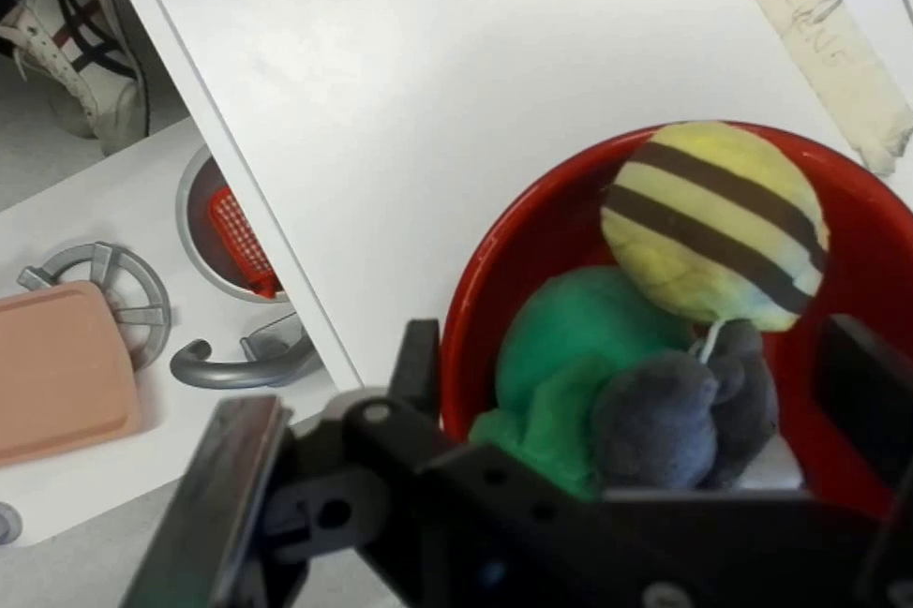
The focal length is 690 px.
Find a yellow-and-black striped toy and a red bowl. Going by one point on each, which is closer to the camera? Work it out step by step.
Yellow-and-black striped toy: pixel (713, 217), depth ≈ 16.1 cm
Red bowl: pixel (888, 283), depth ≈ 21.4 cm
Compare the depths: 16.1 < 21.4
Closer: yellow-and-black striped toy
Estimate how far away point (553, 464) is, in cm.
19.1
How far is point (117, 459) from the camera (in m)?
0.681
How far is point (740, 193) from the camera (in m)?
0.162
